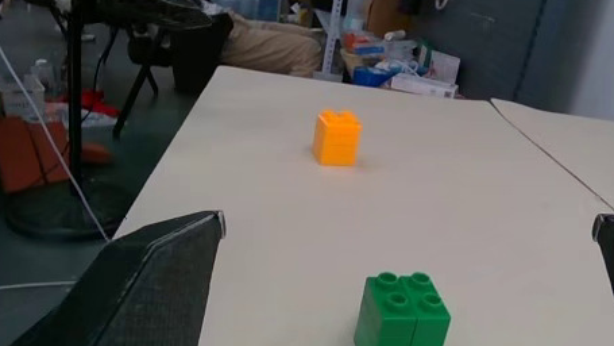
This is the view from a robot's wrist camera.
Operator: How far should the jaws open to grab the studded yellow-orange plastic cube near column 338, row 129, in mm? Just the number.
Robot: 38
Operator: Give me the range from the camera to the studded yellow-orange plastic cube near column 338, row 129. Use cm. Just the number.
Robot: 44.0
